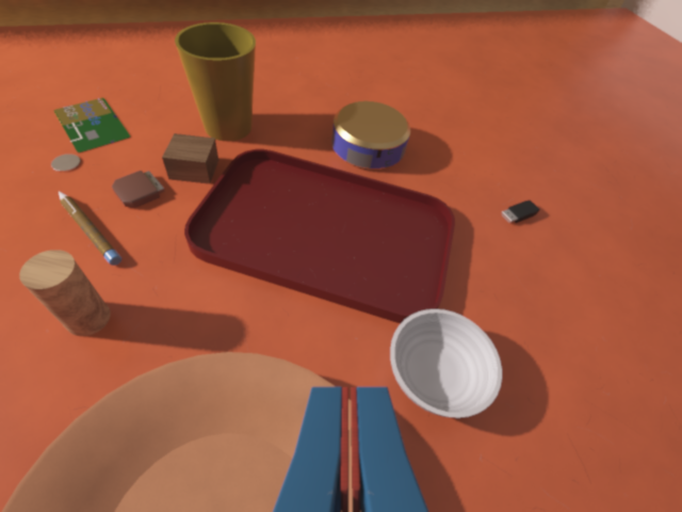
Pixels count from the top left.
depth at the plug at (137, 189): 37.1 cm
the block at (191, 158) observed depth: 37.9 cm
which nearer the can at (370, 134) vs the cylinder at (65, 291): the cylinder
the surface at (353, 42) or the surface at (466, 254) in front: the surface at (466, 254)
